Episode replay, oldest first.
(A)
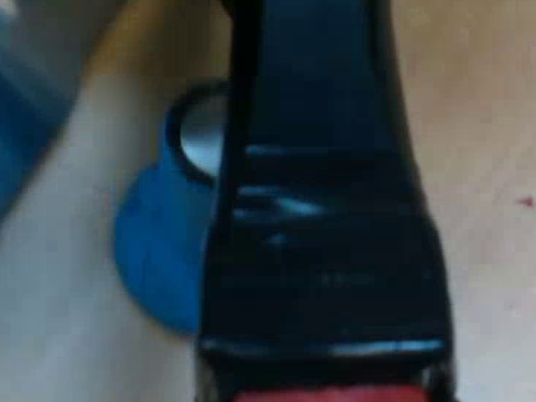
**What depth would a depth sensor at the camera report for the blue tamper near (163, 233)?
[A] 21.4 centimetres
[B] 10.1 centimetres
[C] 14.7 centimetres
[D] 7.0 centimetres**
A

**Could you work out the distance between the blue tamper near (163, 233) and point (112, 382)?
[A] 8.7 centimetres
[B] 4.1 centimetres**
B

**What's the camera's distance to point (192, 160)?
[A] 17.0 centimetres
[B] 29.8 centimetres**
A

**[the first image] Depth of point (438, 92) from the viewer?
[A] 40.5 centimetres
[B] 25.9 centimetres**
B

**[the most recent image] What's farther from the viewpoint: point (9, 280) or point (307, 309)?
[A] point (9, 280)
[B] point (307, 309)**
A

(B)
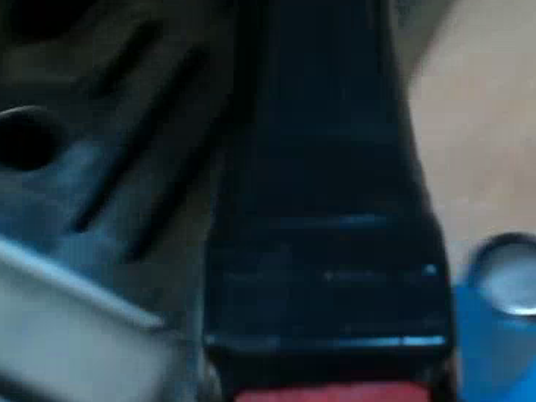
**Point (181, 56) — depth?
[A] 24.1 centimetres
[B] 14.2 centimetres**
A

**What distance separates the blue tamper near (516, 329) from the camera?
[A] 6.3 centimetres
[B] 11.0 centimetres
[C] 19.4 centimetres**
C

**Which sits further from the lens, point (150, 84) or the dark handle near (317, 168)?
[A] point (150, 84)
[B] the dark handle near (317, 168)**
A

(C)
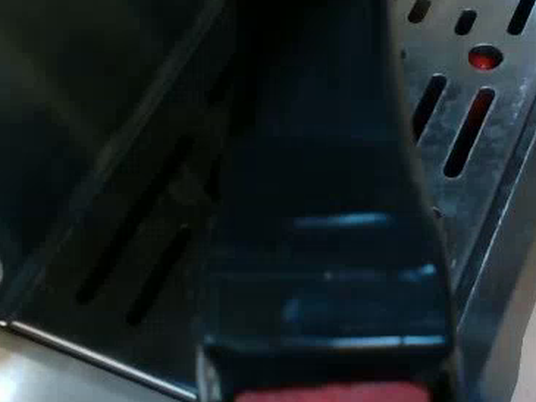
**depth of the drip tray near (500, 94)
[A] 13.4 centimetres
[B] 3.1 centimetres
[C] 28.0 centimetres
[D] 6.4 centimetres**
C

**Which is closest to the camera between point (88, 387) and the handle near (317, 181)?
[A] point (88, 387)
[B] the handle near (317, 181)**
B

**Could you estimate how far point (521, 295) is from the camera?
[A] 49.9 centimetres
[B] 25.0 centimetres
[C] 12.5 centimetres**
B

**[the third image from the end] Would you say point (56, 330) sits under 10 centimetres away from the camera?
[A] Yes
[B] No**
B

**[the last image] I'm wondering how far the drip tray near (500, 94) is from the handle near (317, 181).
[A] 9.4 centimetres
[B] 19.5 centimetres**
B

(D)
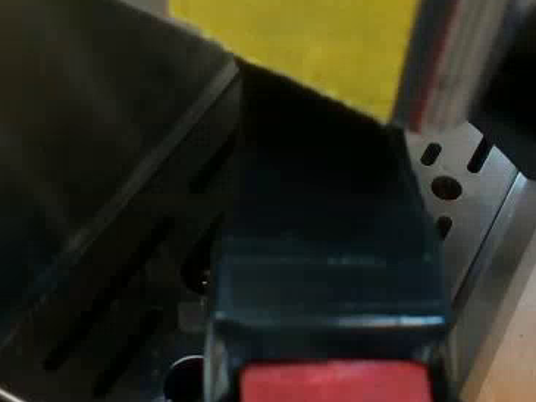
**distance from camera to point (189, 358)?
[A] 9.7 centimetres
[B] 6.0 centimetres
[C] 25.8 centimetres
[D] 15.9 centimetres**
C

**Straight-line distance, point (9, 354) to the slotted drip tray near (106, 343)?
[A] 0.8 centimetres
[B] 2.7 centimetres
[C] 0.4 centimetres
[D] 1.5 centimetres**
B

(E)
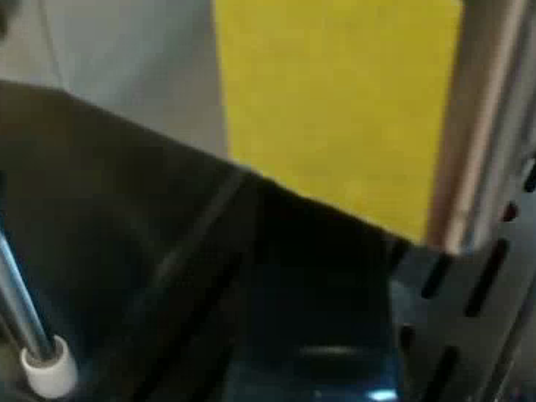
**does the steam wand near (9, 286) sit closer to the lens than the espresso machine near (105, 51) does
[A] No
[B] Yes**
A

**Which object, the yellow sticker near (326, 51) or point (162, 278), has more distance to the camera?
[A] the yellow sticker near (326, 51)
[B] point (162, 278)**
B

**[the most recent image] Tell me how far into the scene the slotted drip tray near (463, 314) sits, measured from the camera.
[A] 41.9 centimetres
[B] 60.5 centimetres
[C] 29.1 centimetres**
C

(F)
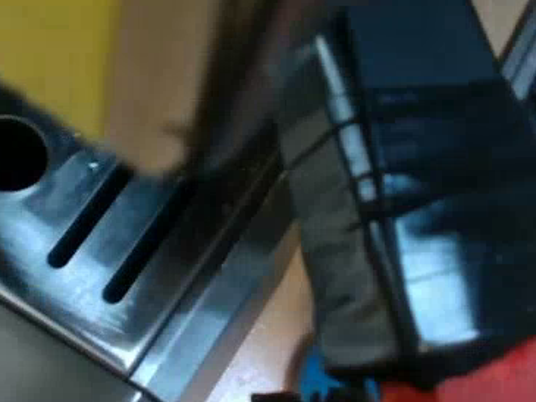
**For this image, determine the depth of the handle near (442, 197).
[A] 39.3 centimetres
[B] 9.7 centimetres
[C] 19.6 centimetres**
B

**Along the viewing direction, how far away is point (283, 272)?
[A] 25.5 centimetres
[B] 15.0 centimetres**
A

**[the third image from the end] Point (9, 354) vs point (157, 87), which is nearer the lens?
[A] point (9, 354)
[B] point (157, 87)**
A

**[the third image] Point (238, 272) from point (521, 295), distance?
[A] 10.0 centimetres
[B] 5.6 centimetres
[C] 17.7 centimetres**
C

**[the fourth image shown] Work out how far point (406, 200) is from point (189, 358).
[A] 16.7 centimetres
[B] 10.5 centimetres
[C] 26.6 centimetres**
A

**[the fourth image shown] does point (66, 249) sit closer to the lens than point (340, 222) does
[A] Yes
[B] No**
B

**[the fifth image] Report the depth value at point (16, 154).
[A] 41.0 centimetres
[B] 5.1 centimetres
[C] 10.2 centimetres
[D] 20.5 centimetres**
D

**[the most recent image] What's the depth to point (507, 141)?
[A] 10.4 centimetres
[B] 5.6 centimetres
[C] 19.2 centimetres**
A

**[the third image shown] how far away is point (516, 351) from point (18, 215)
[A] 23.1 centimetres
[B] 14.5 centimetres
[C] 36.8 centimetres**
B

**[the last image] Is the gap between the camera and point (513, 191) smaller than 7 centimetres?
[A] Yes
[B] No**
B

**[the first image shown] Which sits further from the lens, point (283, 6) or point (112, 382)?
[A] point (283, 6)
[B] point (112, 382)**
B

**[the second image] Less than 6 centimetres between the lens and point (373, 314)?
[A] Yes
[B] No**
B

